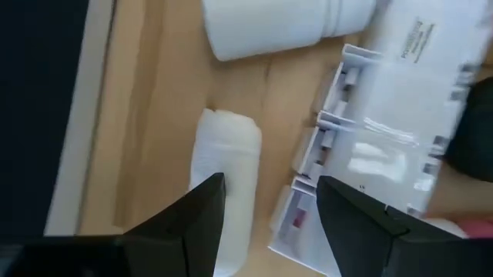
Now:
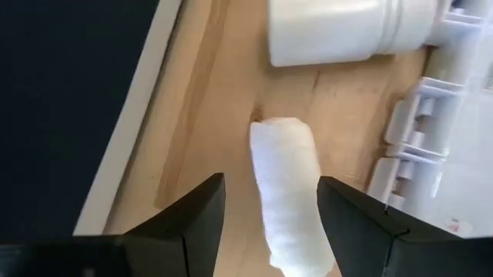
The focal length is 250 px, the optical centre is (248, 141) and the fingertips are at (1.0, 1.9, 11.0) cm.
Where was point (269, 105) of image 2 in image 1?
[221, 100]
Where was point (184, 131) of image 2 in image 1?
[134, 135]
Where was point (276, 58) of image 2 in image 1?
[220, 53]
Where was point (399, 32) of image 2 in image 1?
[342, 13]
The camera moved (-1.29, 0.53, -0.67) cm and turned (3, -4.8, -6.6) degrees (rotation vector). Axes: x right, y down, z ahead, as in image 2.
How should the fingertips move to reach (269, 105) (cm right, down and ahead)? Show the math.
Same point in image 1: (221, 100)
Lens distortion: small
Corrected for the turn = (221, 100) rotated by (-3, 4.8, 6.6) degrees = (246, 112)
Parallax in x = 246 - 269 = -23 px
Pixels from centre = 246 - 248 = -2 px
Depth = (focal length * move right - pixels from centre * move ahead) / parallax = (250 * (-1.29) - (-2) * (-0.67)) / (-23) = (-322.5 - 1.34) / (-23) = -323.84 / (-23) = 14.1 cm
Right of the camera = (x - centre x) * depth / focal length = (269 - 248) * 14.1 / 250 = 1.2 cm
Down from the camera = (y - centre y) * depth / focal length = (105 - 141) * 14.1 / 250 = -2.0 cm
Offset = (right, down, depth) - fingertips = (1.2, -2.0, 14.1) - (1.0, 1.9, 11.0) = (0.2, -3.9, 3.1) cm
Would closing now pinch that exact spot? no
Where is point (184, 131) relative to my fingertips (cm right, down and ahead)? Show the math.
Same point in image 1: (134, 135)
Lens distortion: small
Corrected for the turn = (134, 135) rotated by (-3, 4.8, 6.6) degrees = (159, 137)
Parallax in x = 159 - 184 = -25 px
Pixels from centre = 159 - 248 = -89 px
Depth = (focal length * move right - pixels from centre * move ahead) / parallax = (250 * (-1.29) - (-89) * (-0.67)) / (-25) = (-322.5 - 59.63) / (-25) = -382.13 / (-25) = 15.3 cm
Right of the camera = (x - centre x) * depth / focal length = (184 - 248) * 15.3 / 250 = -3.9 cm
Down from the camera = (y - centre y) * depth / focal length = (131 - 141) * 15.3 / 250 = -0.6 cm
Offset = (right, down, depth) - fingertips = (-3.9, -0.6, 15.3) - (1.0, 1.9, 11.0) = (-4.9, -2.5, 4.3) cm
Would closing now pinch that exact spot? no
